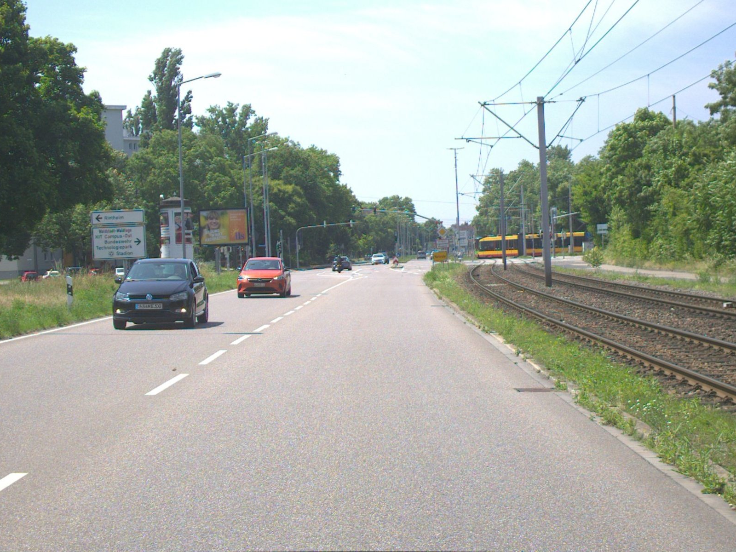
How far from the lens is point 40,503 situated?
31.6ft

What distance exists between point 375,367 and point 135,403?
5527 millimetres

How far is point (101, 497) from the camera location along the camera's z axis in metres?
9.94

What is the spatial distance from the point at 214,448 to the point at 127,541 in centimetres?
394

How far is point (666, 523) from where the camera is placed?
353 inches

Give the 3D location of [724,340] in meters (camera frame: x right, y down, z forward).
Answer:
(5.84, 1.05, 25.87)

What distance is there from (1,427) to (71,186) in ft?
202

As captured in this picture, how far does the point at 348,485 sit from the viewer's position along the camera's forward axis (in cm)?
1037

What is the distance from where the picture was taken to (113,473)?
1093 centimetres

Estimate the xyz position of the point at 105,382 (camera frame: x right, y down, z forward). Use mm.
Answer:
(-3146, 1276, 18877)

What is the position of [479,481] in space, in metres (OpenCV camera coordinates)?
(0.75, 1.37, 10.59)

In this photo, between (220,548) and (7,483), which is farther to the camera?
(7,483)

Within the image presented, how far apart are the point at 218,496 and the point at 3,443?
3.58m

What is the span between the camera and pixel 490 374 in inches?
788

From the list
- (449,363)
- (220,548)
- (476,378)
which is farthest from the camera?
(449,363)

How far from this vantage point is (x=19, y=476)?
10.8m

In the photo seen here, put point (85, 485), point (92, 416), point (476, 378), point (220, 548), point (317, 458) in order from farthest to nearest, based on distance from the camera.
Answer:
point (476, 378), point (92, 416), point (317, 458), point (85, 485), point (220, 548)

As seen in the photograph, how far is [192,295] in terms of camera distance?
108 ft

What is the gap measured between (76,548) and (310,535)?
1.28 m

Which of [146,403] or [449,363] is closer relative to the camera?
[146,403]

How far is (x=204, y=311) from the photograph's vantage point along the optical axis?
32.9 m

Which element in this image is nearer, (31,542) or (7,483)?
(31,542)

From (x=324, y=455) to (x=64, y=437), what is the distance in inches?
100
